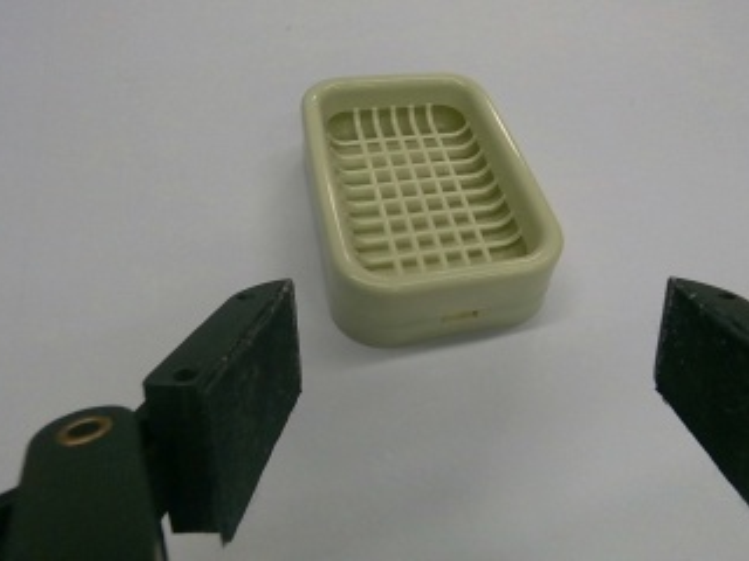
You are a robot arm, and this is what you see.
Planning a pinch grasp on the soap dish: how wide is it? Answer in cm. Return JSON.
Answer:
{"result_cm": 8.9}
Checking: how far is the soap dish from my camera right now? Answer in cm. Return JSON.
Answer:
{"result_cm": 20.7}
